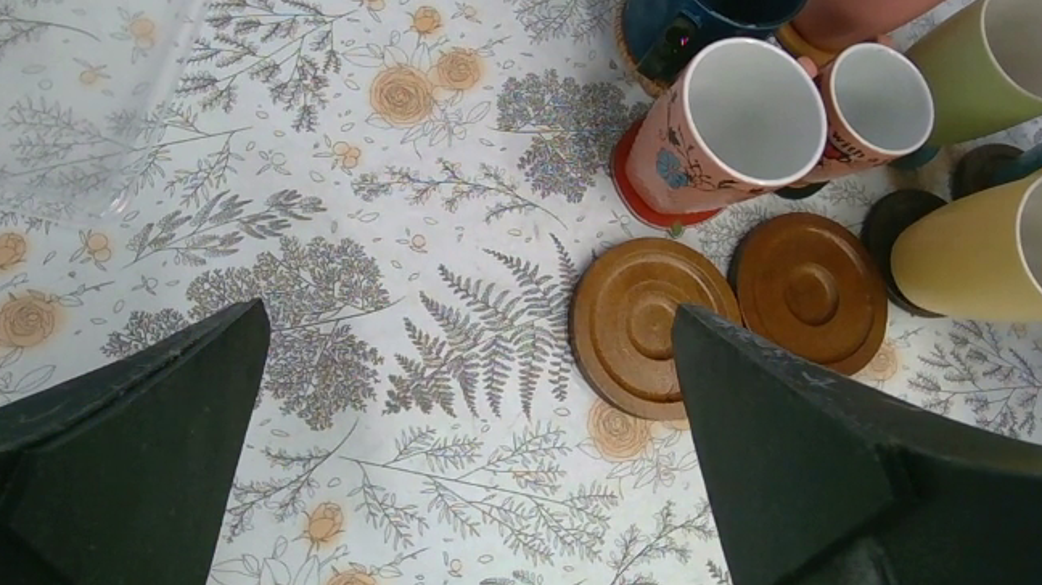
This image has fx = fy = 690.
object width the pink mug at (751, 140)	7.3 cm
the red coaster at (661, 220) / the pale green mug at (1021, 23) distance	25.7 cm
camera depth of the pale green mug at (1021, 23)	42.9 cm
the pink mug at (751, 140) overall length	12.6 cm
